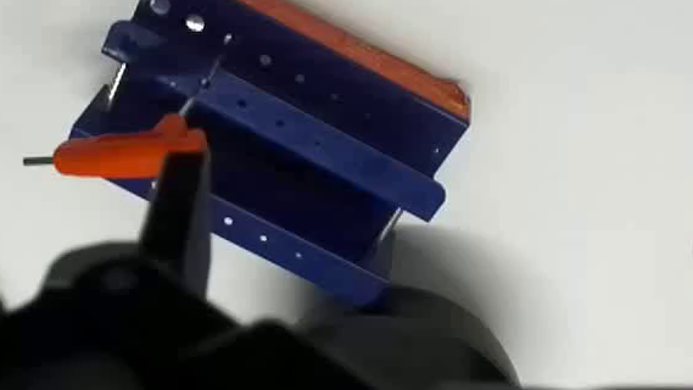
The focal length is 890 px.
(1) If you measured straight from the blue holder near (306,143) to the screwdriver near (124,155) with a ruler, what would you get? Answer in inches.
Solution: Around 3.6 in
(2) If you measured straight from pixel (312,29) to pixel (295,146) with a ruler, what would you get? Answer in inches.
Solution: Around 2.4 in
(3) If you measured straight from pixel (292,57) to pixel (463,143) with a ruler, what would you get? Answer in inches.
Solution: Around 4.6 in
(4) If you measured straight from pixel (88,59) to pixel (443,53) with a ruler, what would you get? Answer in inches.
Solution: Around 8.1 in
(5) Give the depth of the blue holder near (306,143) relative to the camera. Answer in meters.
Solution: Around 0.455 m
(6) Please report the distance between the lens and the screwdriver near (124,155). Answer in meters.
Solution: Around 0.423 m
